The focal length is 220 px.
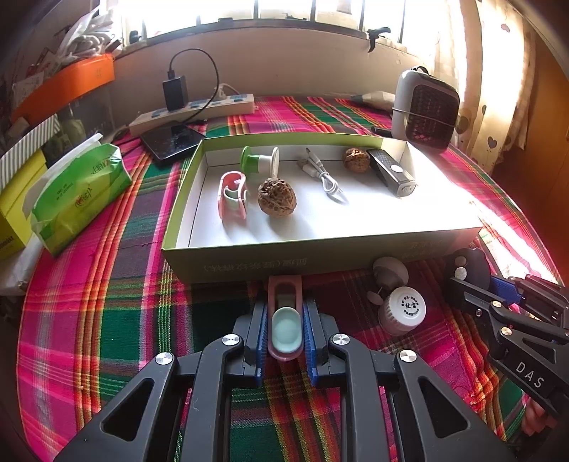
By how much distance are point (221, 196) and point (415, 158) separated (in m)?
0.218

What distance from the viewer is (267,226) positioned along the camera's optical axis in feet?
0.547

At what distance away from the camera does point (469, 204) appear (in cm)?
21.0

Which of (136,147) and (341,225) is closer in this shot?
(341,225)

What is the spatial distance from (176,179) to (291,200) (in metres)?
0.139

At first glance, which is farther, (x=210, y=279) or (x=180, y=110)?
(x=180, y=110)

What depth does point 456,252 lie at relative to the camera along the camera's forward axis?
13.1 centimetres

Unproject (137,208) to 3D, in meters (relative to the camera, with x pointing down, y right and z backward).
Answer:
(-0.034, -0.147, -0.183)

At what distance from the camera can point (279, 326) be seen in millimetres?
101

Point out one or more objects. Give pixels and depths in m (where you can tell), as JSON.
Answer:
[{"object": "green-white spool", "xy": [260, 160], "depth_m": 0.185}, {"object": "dark phone", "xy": [171, 142], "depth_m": 0.257}, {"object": "white capped jar", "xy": [404, 309], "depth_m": 0.108}, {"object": "green tissue pack", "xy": [78, 199]}, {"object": "white cable", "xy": [324, 176]}, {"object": "pale green insert", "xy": [285, 329], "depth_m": 0.101}]

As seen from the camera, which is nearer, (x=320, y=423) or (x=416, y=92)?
(x=320, y=423)

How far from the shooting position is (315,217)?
175mm

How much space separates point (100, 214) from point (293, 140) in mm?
226

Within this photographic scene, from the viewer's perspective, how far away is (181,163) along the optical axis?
9.13 inches

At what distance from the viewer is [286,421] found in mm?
85

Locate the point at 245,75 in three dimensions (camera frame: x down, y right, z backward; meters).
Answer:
(-0.409, -0.096, -0.418)

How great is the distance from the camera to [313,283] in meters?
0.138

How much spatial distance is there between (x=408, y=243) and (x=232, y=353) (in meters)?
0.120
